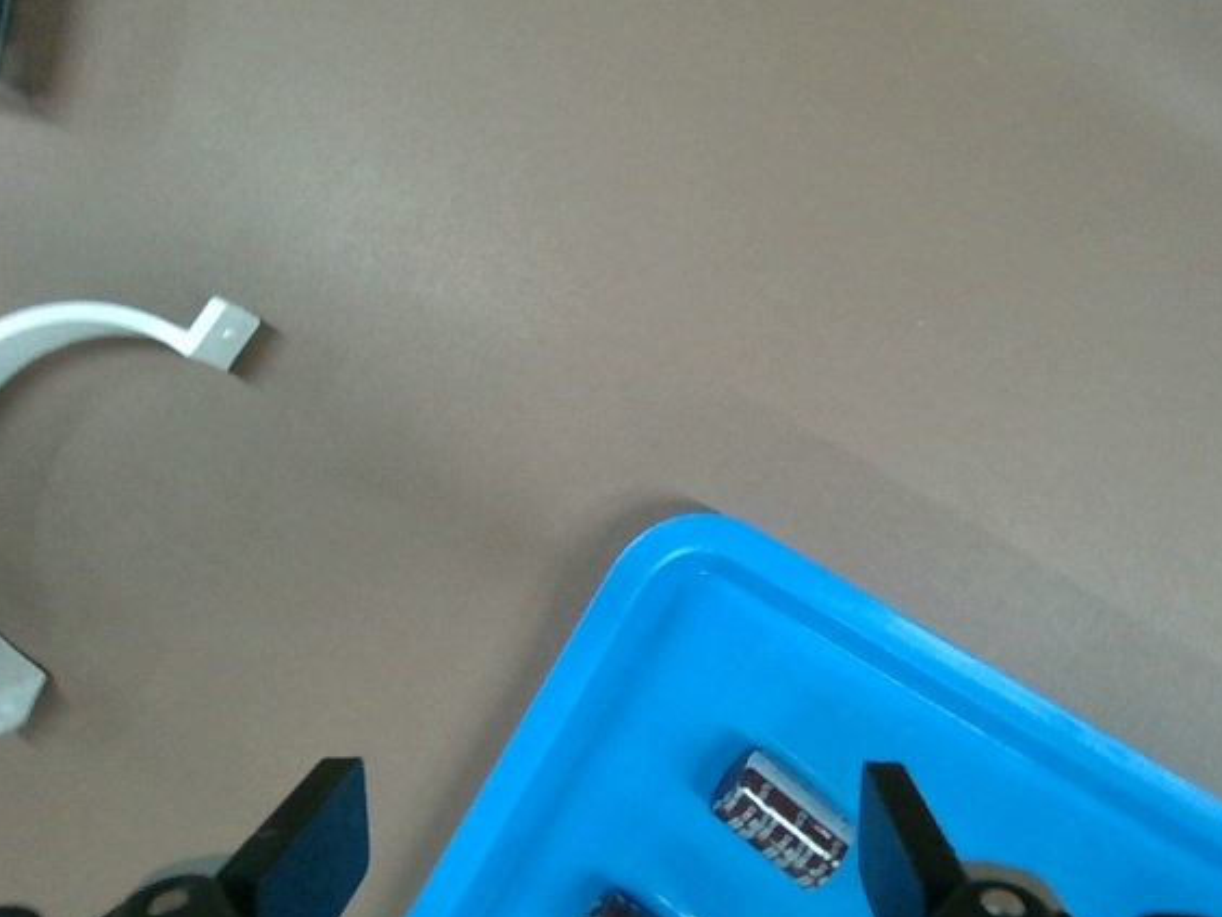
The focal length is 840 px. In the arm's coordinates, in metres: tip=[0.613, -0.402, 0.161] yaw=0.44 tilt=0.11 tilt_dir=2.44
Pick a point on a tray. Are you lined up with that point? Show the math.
Tray: at (718, 647)
Where the gripper would land: (659, 651)
Gap right in the picture ~ 0.023 m
Gap up in the picture ~ 0.001 m
Picture right, in the arm's axes = (cos(yaw), sin(yaw)) = (cos(0.44), sin(0.44)) = (0.905, 0.426)
Picture up, in the arm's axes = (-sin(yaw), cos(yaw)) = (-0.426, 0.905)
Move = gap right * picture right + gap up * picture up = 0.023 * (0.905, 0.426) + 0.001 * (-0.426, 0.905) = (0.020, 0.011) m
Target = tip + move = (0.613, -0.402) + (0.020, 0.011) = (0.633, -0.391) m
Distance to move = sqrt(0.020**2 + 0.011**2) = 0.023 m
Lined up (within 0.02 m)? 0.023 >= 0.02, so no
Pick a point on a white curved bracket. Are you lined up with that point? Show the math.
White curved bracket: at (5, 679)
Where the gripper would land: (659, 651)
Gap right in the picture ~ -0.261 m
Gap up in the picture ~ -0.008 m
Picture right, in the arm's axes = (cos(yaw), sin(yaw)) = (cos(0.44), sin(0.44)) = (0.905, 0.426)
Picture up, in the arm's axes = (-sin(yaw), cos(yaw)) = (-0.426, 0.905)
Move = gap right * picture right + gap up * picture up = -0.261 * (0.905, 0.426) + (-0.008) * (-0.426, 0.905) = (-0.233, -0.118) m
Target = tip + move = (0.613, -0.402) + (-0.233, -0.118) = (0.380, -0.520) m
Distance to move = sqrt((-0.233)**2 + (-0.118)**2) = 0.261 m
Lined up (within 0.02 m)? 0.261 >= 0.02, so no
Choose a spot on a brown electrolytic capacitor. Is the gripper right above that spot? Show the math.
Brown electrolytic capacitor: at (761, 803)
Where the gripper would land: (659, 651)
Gap right in the picture ~ 0.037 m
Gap up in the picture ~ -0.051 m
Picture right, in the arm's axes = (cos(yaw), sin(yaw)) = (cos(0.44), sin(0.44)) = (0.905, 0.426)
Picture up, in the arm's axes = (-sin(yaw), cos(yaw)) = (-0.426, 0.905)
Move = gap right * picture right + gap up * picture up = 0.037 * (0.905, 0.426) + (-0.051) * (-0.426, 0.905) = (0.055, -0.030) m
Target = tip + move = (0.613, -0.402) + (0.055, -0.030) = (0.668, -0.432) m
Distance to move = sqrt(0.055**2 + (-0.030)**2) = 0.063 m
Lined up (within 0.02 m)? 0.063 >= 0.02, so no
